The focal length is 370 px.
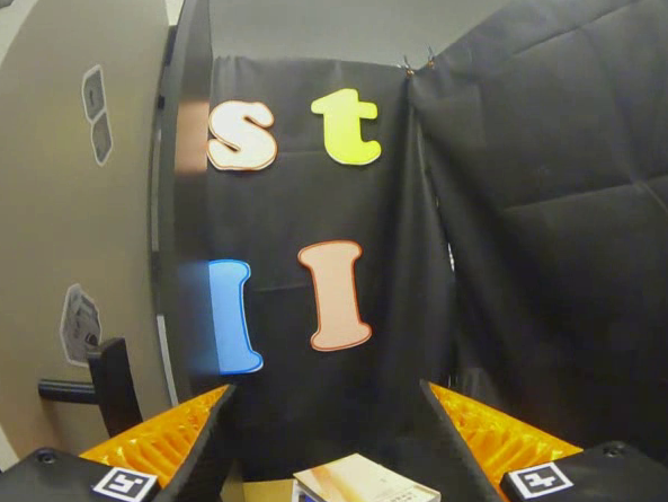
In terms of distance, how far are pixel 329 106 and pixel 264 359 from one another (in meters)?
0.799

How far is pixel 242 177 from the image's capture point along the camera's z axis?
83.4cm

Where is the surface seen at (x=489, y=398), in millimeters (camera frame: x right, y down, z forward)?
(414, 446, 815)

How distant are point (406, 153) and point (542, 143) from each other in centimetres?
49.7

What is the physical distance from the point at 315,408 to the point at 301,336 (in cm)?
22.4

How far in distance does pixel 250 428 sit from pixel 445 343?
0.571 m

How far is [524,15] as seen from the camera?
0.569 meters

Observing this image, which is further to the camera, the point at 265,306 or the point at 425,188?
the point at 425,188

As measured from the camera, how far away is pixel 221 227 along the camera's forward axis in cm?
79.4

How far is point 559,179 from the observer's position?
565 mm

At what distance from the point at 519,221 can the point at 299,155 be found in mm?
576

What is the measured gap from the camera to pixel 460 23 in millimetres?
987

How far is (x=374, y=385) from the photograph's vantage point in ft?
3.036

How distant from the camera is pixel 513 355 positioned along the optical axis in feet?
2.369

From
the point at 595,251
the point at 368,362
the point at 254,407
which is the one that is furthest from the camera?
the point at 368,362

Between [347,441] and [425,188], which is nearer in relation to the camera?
[347,441]

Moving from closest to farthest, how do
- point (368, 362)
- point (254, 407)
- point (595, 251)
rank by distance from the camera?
1. point (595, 251)
2. point (254, 407)
3. point (368, 362)

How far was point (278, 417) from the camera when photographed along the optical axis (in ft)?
2.565

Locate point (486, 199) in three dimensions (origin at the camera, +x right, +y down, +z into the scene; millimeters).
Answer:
(358, -135, 780)

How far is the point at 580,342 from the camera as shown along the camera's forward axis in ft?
1.735

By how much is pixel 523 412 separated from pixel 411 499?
0.370 metres

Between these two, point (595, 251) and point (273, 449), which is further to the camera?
point (273, 449)

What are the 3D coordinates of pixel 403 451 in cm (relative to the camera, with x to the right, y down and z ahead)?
(21.1, 67.6, 89.7)
